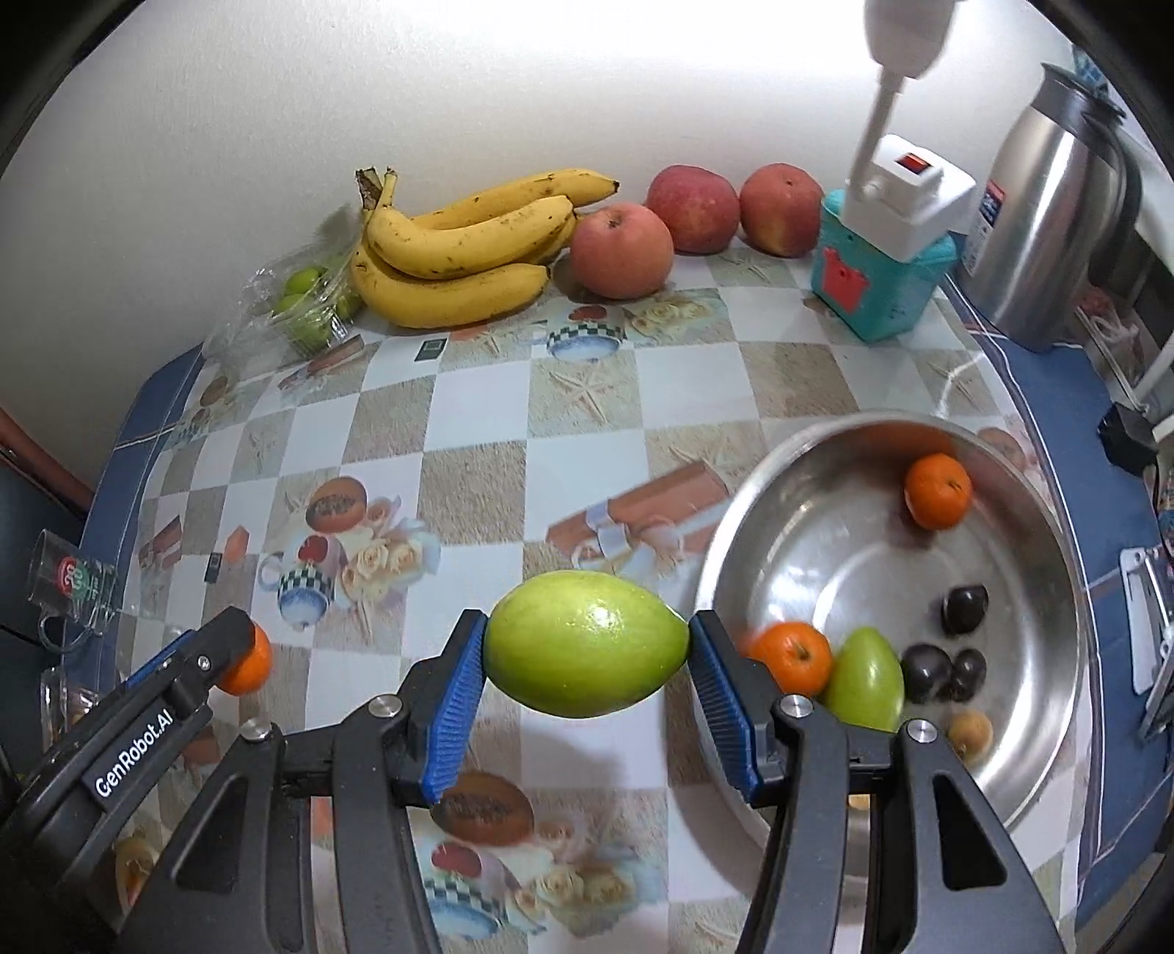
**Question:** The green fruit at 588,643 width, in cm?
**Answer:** 5.0 cm wide.

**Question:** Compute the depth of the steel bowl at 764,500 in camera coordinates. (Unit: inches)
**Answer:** The depth is 7.5 in.

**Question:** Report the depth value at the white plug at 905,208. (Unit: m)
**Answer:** 0.145 m, roughly.

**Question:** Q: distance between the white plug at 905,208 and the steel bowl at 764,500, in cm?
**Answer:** My estimate is 17.3 cm.

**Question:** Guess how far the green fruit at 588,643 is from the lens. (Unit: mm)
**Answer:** Somewhere near 100 mm.

